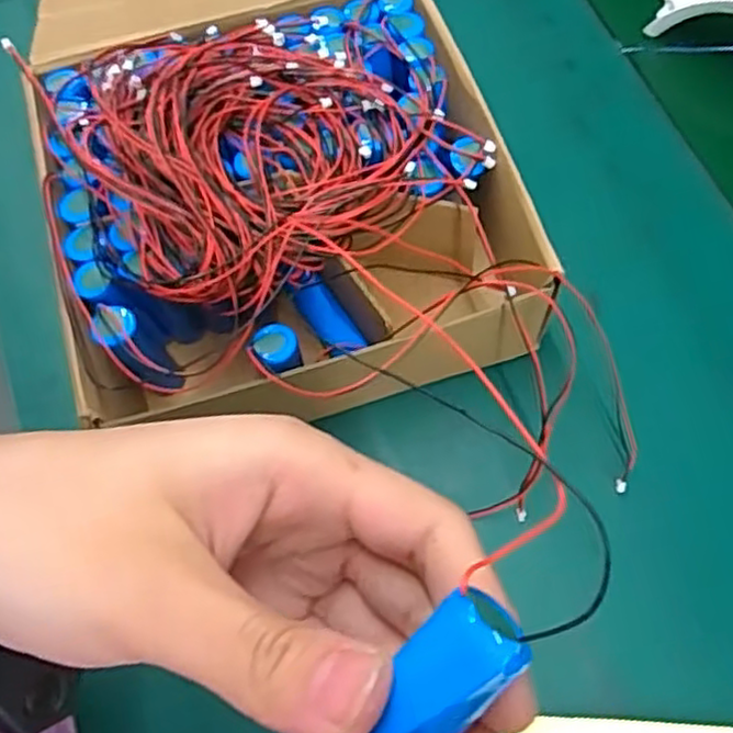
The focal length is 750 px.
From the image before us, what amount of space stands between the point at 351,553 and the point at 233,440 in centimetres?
3.9

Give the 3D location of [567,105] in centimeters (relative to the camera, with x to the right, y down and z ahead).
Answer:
(12.3, -15.8, 44.2)

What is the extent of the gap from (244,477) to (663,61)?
17.74 inches

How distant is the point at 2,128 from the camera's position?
1.485 feet

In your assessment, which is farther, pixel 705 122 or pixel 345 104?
pixel 705 122

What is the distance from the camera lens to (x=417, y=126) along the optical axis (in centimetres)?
34.2

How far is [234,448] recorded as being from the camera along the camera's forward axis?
0.168 metres

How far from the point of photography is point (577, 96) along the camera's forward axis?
441 mm

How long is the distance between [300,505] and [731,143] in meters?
0.455

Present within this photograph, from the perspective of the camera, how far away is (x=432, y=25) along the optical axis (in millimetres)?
371

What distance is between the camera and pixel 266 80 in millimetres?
353

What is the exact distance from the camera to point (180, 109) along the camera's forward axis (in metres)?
0.350

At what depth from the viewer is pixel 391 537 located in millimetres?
164

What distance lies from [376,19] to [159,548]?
316mm

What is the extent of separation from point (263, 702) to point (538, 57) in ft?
1.391

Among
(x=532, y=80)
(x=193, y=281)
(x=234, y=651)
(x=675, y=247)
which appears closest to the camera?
(x=234, y=651)

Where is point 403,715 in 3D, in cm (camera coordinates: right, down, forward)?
(0.7, 6.1, 13.2)

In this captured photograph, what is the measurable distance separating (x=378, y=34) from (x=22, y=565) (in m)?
0.308

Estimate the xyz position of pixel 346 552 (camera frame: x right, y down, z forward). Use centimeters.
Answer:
(-0.4, 4.4, 17.8)

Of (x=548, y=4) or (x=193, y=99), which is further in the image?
(x=548, y=4)

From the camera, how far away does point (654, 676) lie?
30.8 centimetres

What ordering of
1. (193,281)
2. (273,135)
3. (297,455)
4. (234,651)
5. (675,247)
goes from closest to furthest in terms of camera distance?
(234,651)
(297,455)
(193,281)
(273,135)
(675,247)

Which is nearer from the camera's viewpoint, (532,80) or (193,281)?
(193,281)
